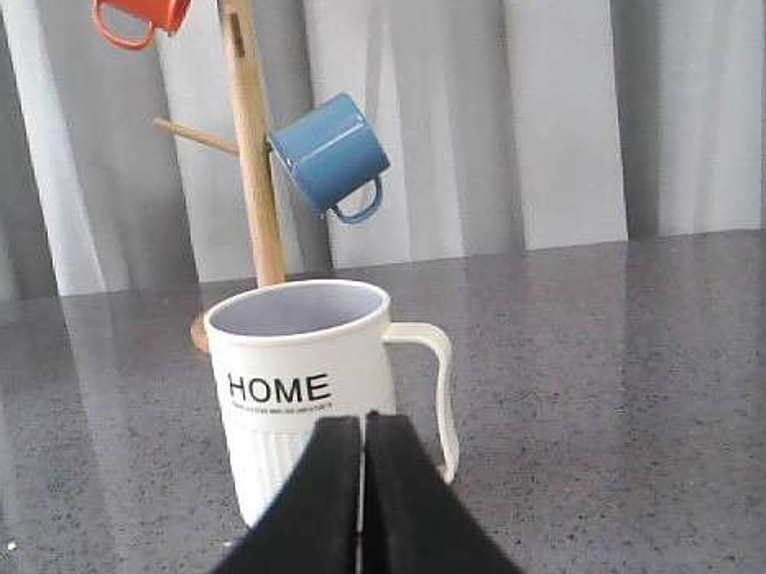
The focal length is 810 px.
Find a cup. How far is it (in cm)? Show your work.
Location: (329, 150)
Edge pixels: (300, 188), (377, 138)
Size in pixels = √((377 − 300)² + (188 − 138)²) = 92 px
Physical size ≈ 6.8 cm
Distance from the camera = focal length × physical size ÷ size in pixels = 810 × 6.8 ÷ 92 = 59.9 cm
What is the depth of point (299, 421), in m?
0.329
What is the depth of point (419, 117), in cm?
74.4
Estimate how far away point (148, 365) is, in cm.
57.9
